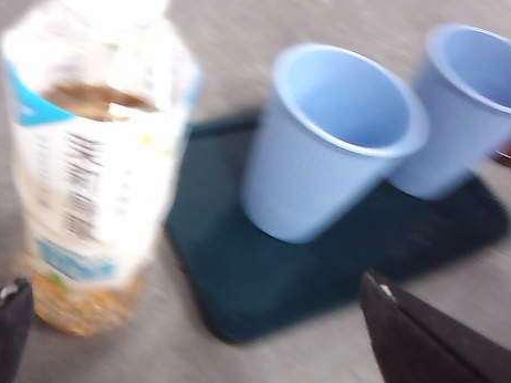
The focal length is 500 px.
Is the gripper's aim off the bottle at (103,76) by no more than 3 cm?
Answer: no
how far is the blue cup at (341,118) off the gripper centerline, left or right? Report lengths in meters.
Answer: Close to 0.092 m to the right.
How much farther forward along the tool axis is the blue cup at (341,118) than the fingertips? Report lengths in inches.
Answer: Looks like 8.4 in.
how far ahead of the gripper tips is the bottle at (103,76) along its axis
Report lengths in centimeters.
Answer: About 4.3 cm, forward only.
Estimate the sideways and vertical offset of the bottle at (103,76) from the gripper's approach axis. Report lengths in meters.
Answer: It's 0.029 m to the left and 0.045 m up in the gripper's frame.
